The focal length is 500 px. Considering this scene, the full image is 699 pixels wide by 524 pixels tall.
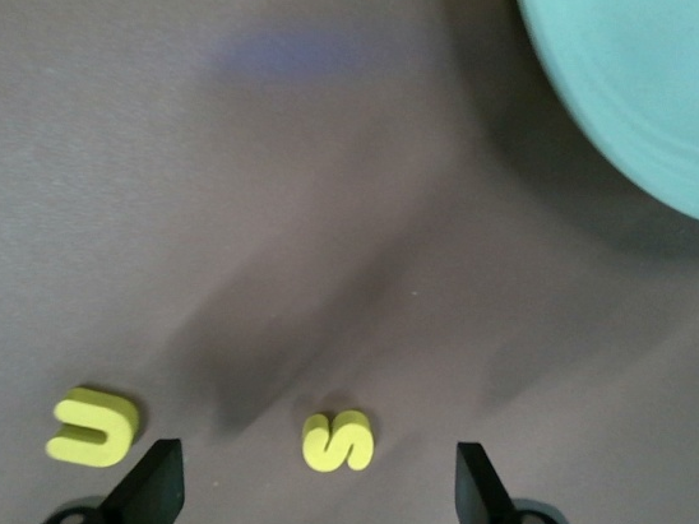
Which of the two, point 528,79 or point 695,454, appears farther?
point 695,454

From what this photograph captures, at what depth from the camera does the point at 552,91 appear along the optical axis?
146 mm

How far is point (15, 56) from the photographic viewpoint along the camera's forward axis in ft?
0.426

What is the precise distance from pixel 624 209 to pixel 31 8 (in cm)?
18.0

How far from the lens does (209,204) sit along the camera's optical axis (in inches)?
5.76

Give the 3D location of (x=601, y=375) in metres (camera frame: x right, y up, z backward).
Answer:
(0.093, -0.042, -0.180)

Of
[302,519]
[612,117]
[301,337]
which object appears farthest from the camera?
[302,519]

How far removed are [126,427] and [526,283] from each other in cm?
13.9

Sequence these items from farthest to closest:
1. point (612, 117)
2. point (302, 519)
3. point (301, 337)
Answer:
point (302, 519), point (301, 337), point (612, 117)

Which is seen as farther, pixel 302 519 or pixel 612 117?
pixel 302 519

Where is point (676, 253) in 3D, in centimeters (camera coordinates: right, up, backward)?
(11.2, 0.3, -16.7)

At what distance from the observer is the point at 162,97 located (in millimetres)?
136

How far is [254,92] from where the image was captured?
5.44 inches

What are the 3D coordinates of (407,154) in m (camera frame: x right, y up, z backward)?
(0.017, 0.032, -0.148)

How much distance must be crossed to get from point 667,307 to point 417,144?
0.360ft

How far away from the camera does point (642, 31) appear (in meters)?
0.139

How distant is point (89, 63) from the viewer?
0.132 meters

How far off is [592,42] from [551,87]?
15mm

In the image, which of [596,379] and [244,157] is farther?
[596,379]

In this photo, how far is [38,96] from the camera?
133mm

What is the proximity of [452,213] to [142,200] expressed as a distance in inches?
3.65

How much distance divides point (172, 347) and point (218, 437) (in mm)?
38

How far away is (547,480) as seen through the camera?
0.192 metres
